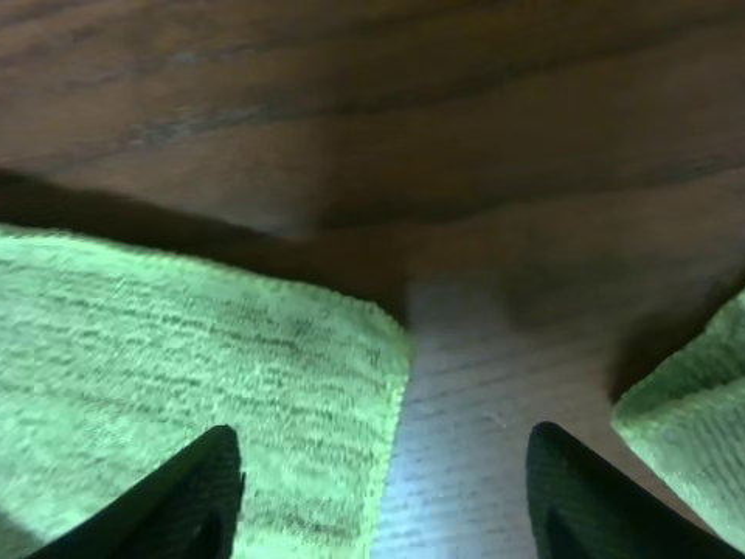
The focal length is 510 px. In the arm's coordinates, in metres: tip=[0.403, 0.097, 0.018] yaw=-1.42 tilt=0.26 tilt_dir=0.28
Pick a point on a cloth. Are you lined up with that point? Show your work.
Cloth: pixel (79, 348)
Spot straight below the gripper: (380, 408)
Offset right in the image ≈ -0.074 m
Offset up in the image ≈ 0.012 m
Image right, in the arm's axes = (cos(yaw), sin(yaw)) = (cos(-1.42), sin(-1.42)) = (0.150, -0.989)
Image up, in the arm's axes = (-sin(yaw), cos(yaw)) = (0.989, 0.150)
Move = offset right * image right + offset up * image up = -0.074 * (0.150, -0.989) + 0.012 * (0.989, 0.150) = (0.001, 0.075) m
Target = tip + move = (0.403, 0.097) + (0.001, 0.075) = (0.404, 0.172) m
Distance to move = sqrt(0.001^2 + 0.075^2) = 0.075 m
Lined up (within 0.02 m)? 0.075 >= 0.02, so no
